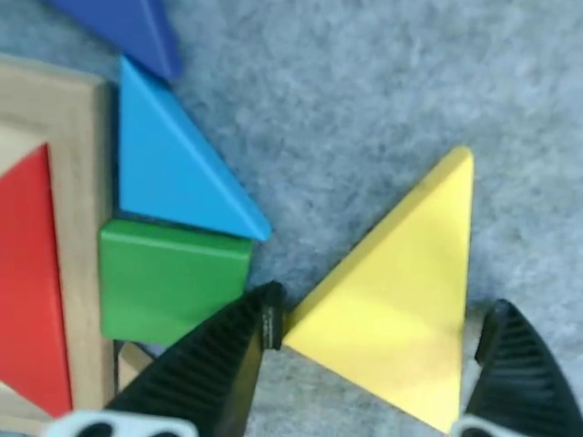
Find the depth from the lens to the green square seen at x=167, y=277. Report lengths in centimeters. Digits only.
10
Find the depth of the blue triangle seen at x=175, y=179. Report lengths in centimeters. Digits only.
9
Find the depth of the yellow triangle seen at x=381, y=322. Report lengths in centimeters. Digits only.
11
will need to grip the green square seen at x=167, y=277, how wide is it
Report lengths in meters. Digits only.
0.03
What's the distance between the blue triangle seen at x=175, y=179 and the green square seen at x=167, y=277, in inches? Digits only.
1
